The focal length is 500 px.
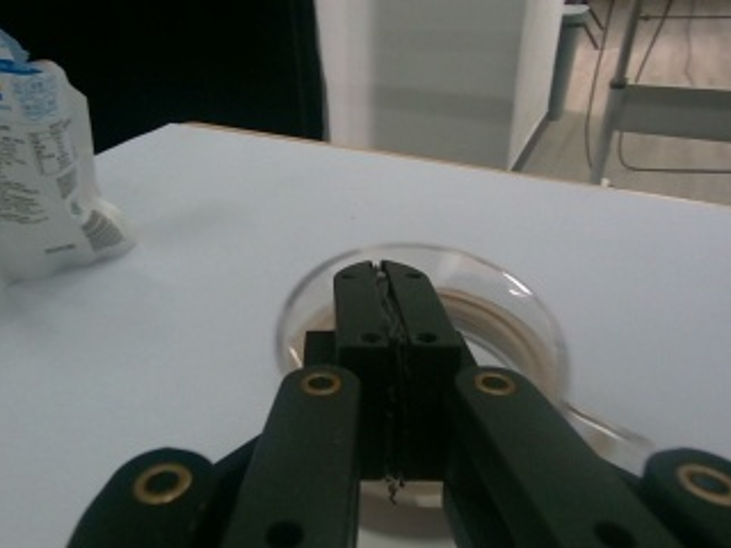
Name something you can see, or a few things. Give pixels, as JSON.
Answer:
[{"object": "dish", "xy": [524, 311]}]

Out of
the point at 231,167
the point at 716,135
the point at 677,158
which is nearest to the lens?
the point at 231,167

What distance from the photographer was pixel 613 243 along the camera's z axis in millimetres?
362

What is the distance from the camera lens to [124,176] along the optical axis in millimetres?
487

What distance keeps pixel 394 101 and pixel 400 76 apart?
90mm

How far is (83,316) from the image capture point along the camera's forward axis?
0.311 metres

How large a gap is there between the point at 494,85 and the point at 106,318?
1.578 metres

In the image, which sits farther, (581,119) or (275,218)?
(581,119)

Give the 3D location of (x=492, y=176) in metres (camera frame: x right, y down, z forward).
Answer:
(0.115, -0.088, 0.459)

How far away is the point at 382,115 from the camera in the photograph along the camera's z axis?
1.817 meters

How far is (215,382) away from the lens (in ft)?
0.862

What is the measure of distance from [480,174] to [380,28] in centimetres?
139.0

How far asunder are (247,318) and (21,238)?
0.171 meters

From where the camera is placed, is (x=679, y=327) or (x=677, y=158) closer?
(x=679, y=327)

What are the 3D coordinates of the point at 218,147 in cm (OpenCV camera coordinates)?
(-16.5, -14.2, 54.6)

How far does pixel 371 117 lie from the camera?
1834 mm

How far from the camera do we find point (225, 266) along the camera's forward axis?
355 mm

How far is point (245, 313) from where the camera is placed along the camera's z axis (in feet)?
1.015
